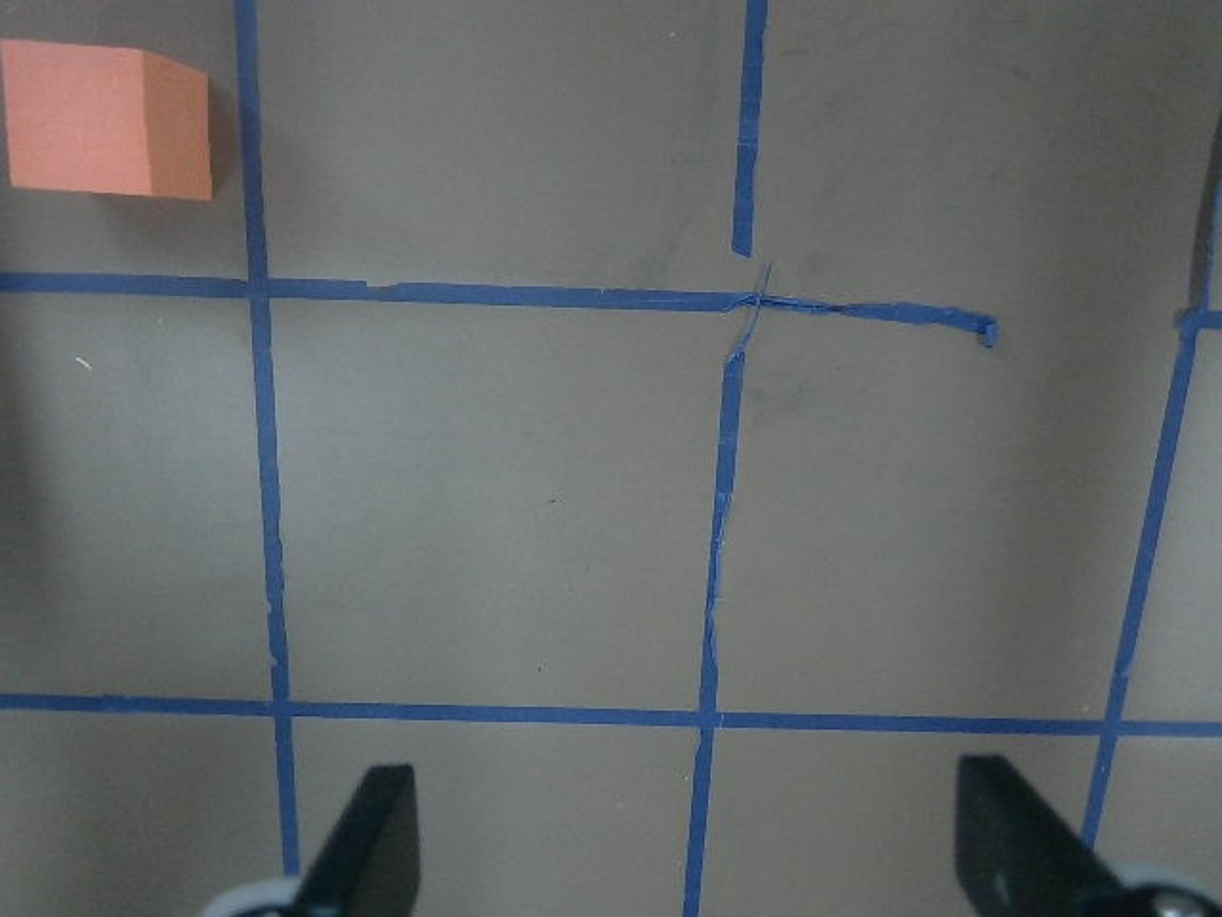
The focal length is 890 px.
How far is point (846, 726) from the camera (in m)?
0.52
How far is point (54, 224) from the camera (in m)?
0.44
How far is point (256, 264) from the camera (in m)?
0.45
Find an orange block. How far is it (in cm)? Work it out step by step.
Pixel: (104, 119)
Endpoints: (101, 191), (110, 48)
Span in the image = sqrt((110 - 101)^2 + (191 - 48)^2) = 143 px
Actual span ≈ 5.8 cm
Depth = focal length * actual span / span in the image = 890 * 5.8 / 143 = 36.1 cm
